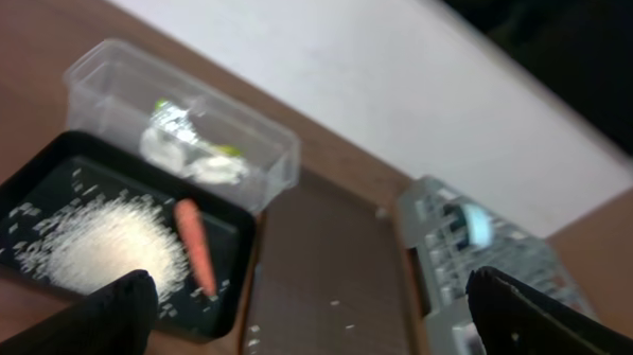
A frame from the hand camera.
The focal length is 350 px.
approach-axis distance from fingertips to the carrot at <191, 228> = 29.1 centimeters
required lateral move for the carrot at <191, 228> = left
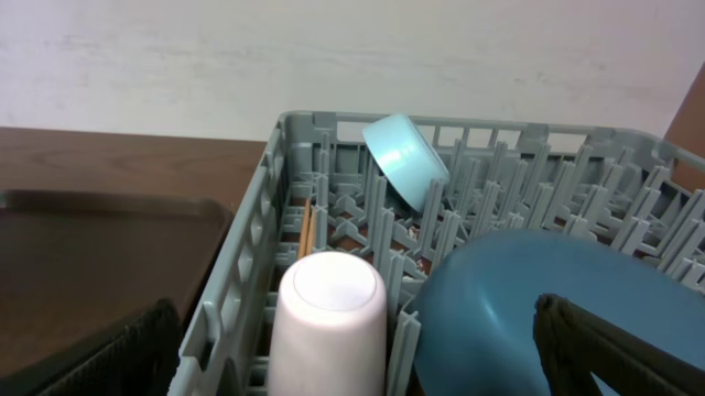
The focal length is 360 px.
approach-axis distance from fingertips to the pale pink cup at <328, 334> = 5.4 centimeters
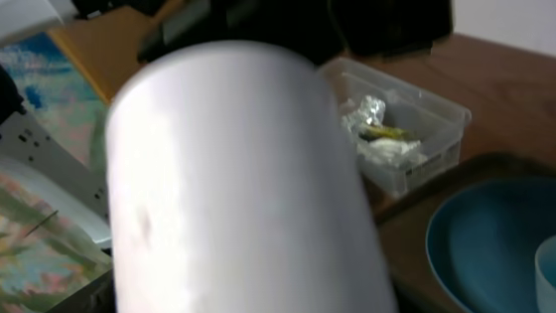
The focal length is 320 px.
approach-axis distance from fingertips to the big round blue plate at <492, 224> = 26.8 centimeters
